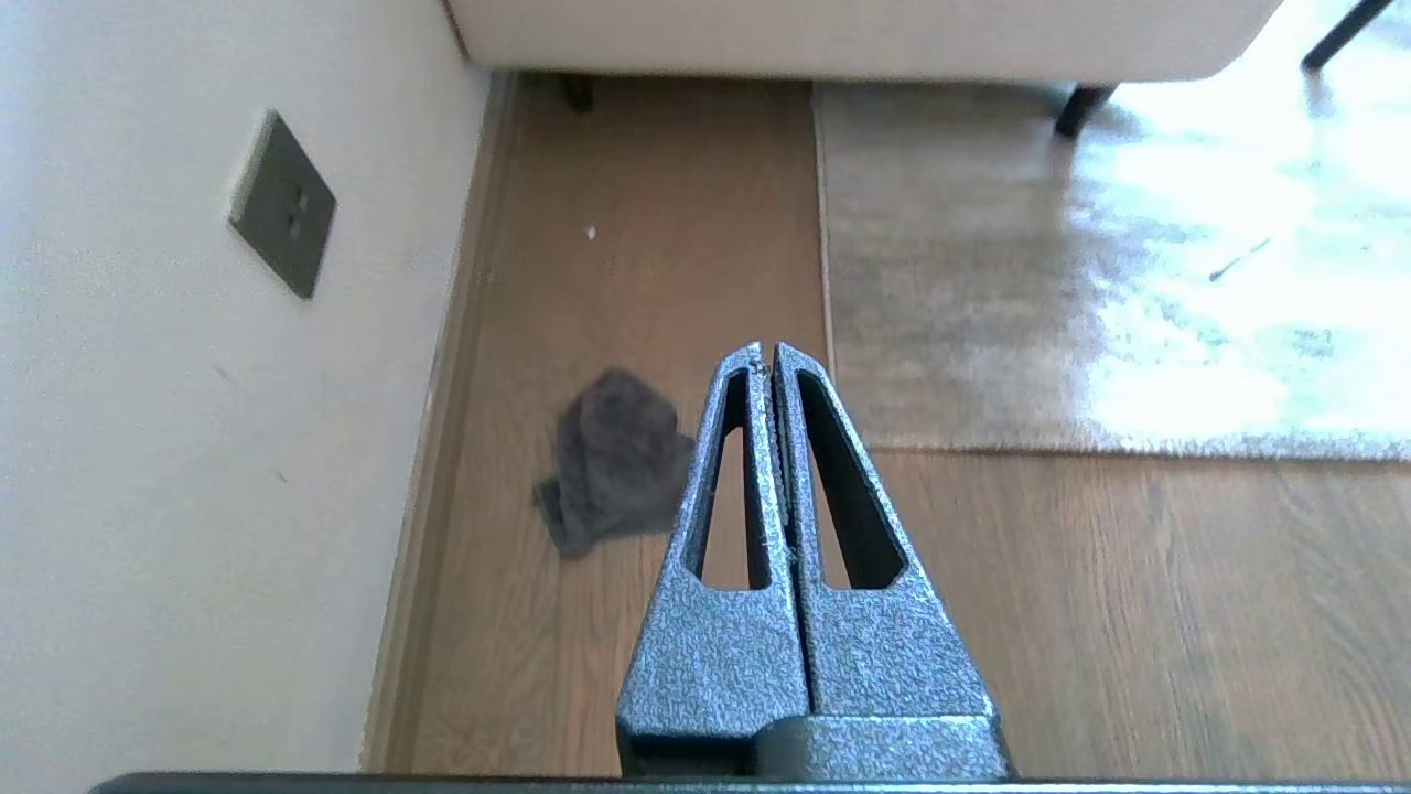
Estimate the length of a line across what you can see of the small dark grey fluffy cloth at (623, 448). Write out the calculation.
Actual size ≈ 18.8 cm
Edge pixels: (589, 549), (646, 384)
Apparent size = √((646 - 589)² + (549 - 384)²) = 175 px
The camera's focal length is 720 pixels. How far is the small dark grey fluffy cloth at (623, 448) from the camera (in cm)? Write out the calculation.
Distance = focal length × actual size / apparent size = 720 × 18.8 / 175 = 77.3 cm
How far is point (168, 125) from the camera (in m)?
0.347
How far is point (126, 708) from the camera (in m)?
0.335
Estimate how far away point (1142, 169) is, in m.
0.921
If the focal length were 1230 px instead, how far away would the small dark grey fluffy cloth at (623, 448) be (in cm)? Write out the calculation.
Distance = focal length × actual size / apparent size = 1230 × 18.8 / 175 = 132.1 cm
